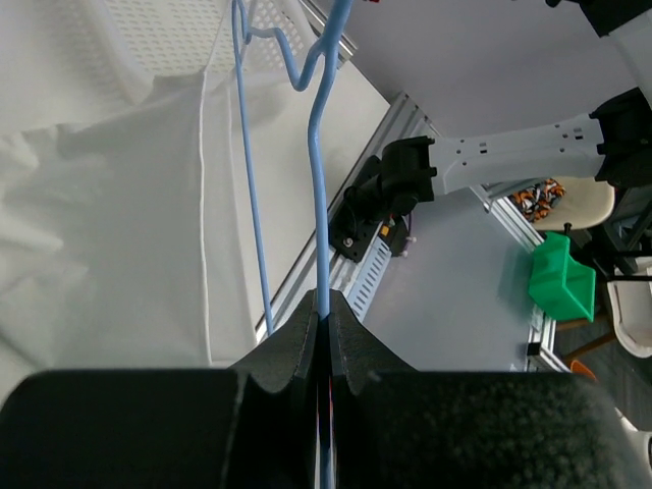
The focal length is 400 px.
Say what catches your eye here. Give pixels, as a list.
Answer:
- light-blue hanger (318, 234)

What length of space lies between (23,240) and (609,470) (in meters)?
0.46

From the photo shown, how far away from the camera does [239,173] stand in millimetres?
528

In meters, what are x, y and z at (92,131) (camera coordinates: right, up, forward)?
(-0.258, 0.130, 0.432)

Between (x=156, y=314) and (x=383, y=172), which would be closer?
(x=156, y=314)

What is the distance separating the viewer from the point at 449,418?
3.2 cm

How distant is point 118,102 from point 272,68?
219 millimetres

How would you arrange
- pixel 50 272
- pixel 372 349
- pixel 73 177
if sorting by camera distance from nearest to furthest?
pixel 372 349 < pixel 50 272 < pixel 73 177

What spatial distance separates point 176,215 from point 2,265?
0.549 ft

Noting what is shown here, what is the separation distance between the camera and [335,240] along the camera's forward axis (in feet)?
1.91

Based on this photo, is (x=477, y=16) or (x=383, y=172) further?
(x=477, y=16)

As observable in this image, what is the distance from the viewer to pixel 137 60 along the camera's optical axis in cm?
48.1

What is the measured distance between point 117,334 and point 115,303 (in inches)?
1.25

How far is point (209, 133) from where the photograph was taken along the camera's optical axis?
1.697 feet

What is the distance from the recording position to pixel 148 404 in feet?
0.11

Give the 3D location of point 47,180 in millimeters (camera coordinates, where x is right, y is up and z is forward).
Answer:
(-281, 70, 395)

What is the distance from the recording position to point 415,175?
0.51 m

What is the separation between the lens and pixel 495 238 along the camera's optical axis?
84.9 cm
